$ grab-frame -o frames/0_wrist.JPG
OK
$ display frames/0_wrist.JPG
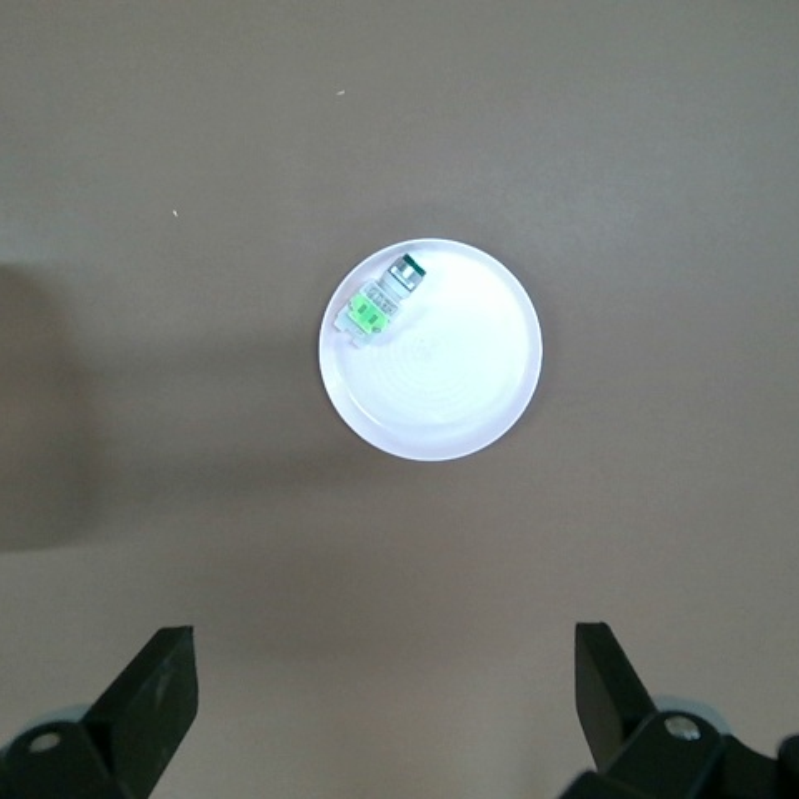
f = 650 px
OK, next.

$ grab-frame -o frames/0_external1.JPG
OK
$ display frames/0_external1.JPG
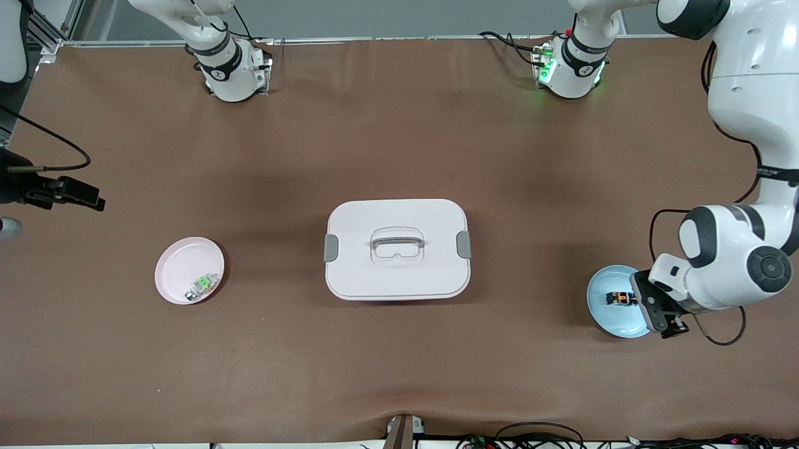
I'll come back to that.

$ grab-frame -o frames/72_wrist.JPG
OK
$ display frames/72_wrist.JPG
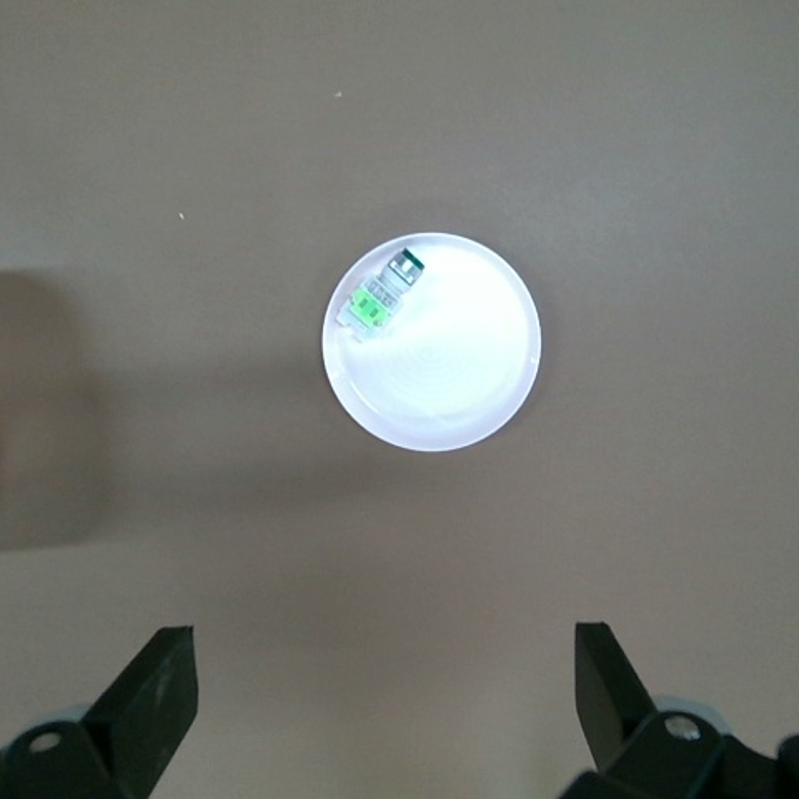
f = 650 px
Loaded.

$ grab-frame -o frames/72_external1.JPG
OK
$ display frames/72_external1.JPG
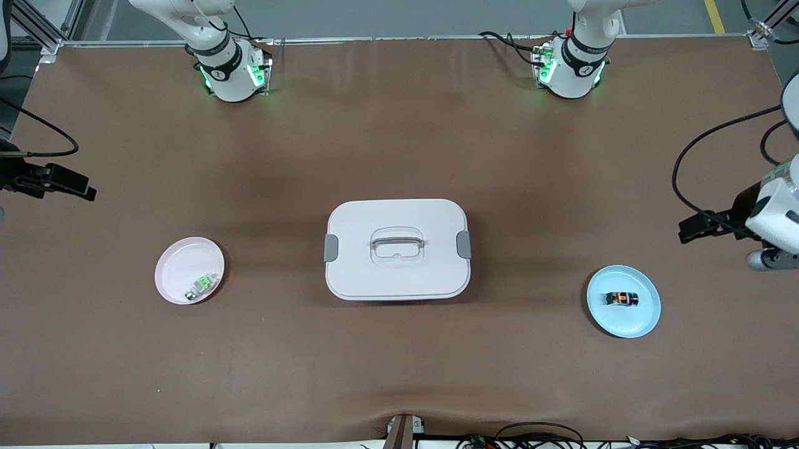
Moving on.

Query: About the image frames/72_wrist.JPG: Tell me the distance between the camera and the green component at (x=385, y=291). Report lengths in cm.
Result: 52.5 cm.
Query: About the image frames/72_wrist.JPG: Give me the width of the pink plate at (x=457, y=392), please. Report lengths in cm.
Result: 18.5 cm.
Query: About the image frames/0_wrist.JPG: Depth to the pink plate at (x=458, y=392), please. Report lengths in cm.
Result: 55.5 cm.
